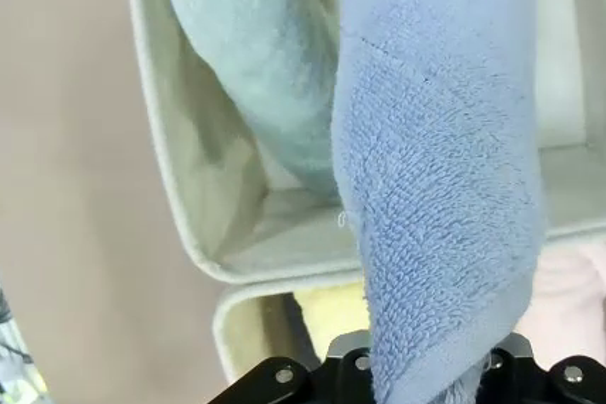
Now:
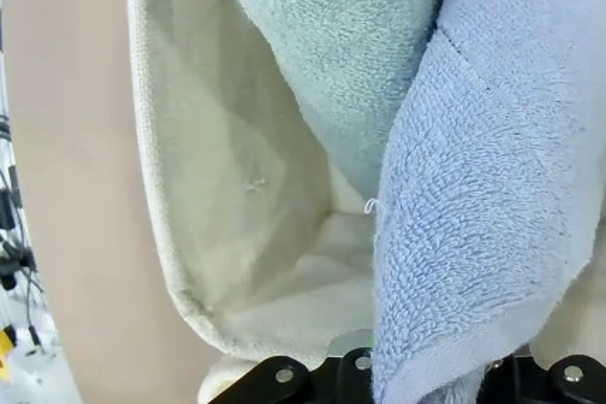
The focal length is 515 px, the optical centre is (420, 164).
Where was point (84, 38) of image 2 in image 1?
[33, 91]
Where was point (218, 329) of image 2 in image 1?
[223, 267]
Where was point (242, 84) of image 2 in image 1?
[203, 102]
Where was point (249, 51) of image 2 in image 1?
[203, 79]
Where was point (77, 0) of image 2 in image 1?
[22, 59]
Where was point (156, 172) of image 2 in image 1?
[169, 165]
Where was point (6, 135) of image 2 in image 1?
out of view
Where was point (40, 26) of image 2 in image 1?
out of view
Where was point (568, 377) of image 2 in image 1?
on the gripper
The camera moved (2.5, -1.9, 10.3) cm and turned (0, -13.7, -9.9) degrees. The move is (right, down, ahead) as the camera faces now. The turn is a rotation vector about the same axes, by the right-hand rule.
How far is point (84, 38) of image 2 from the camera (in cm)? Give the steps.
In image 1: (33, 91)
Lens distortion: too large to triangulate
Depth by eye ~ 31.9 cm
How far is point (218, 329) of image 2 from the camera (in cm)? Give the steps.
In image 1: (223, 267)
Lens distortion: too large to triangulate
Depth by eye ~ 17.5 cm
